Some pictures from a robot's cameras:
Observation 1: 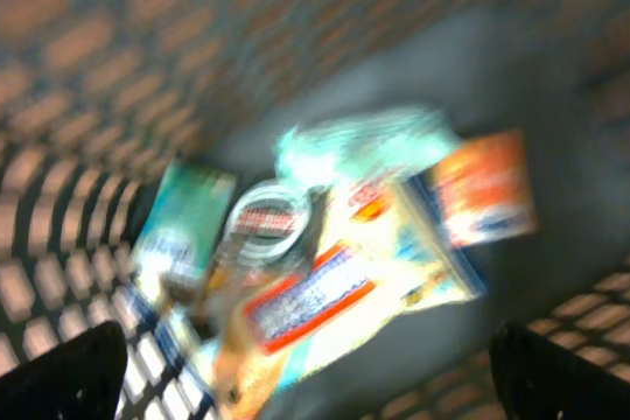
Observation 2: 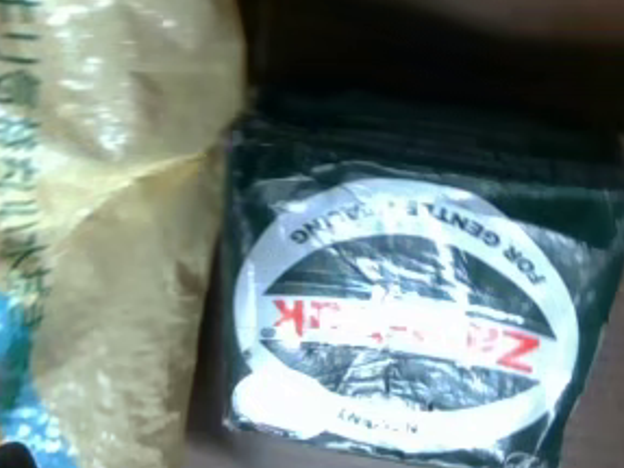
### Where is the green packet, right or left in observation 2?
right

